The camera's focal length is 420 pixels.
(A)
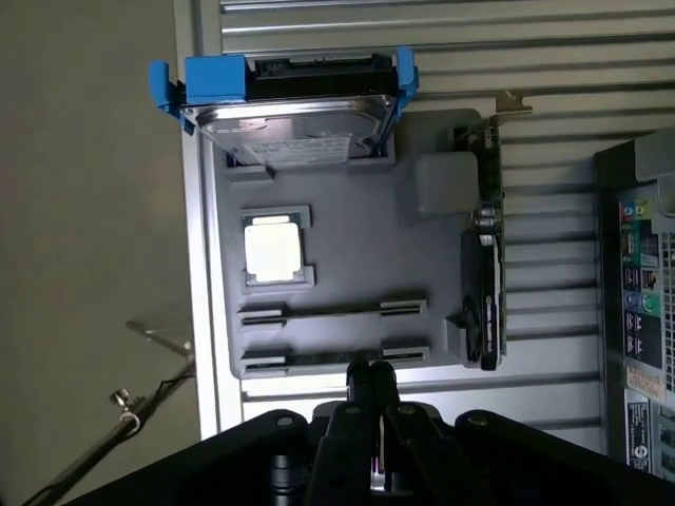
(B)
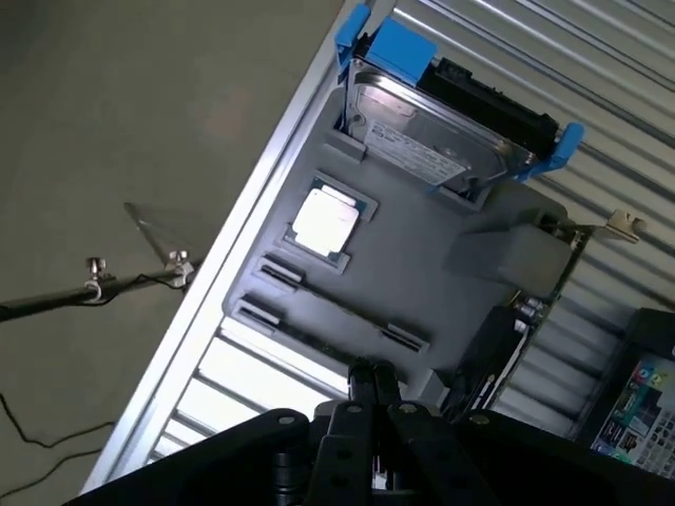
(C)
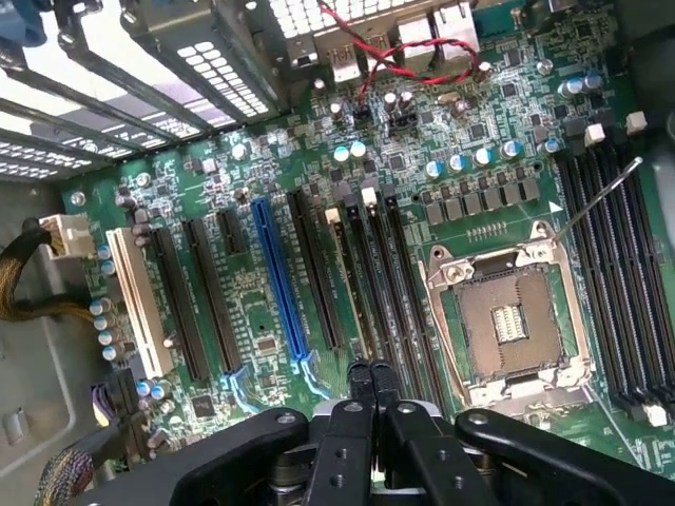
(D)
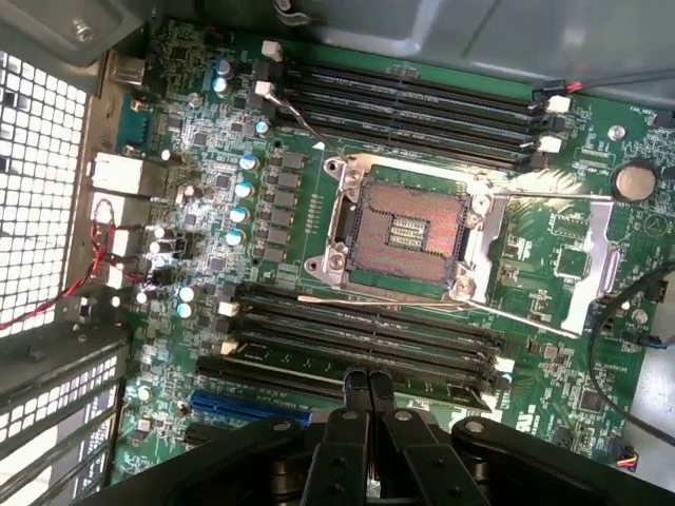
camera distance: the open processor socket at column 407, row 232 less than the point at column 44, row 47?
no

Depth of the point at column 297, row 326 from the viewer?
23.4 centimeters

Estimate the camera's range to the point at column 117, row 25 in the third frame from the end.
122.0 centimeters

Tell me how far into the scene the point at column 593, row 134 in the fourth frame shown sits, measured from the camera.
22.0 centimeters

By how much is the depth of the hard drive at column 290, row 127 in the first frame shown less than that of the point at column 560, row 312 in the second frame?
14.0 centimeters

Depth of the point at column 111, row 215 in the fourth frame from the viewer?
20.8 centimeters

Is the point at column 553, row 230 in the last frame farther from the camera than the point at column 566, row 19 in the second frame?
no

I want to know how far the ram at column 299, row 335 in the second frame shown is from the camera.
32.8 centimeters

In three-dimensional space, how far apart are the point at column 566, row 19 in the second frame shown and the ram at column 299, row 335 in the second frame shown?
34.1 centimeters

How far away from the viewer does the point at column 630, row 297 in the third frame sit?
22.1 centimeters

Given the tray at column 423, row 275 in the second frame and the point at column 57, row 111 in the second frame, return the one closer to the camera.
the tray at column 423, row 275 in the second frame

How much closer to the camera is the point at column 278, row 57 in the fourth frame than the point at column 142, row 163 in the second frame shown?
101.0 centimeters

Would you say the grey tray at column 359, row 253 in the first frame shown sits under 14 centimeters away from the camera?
no

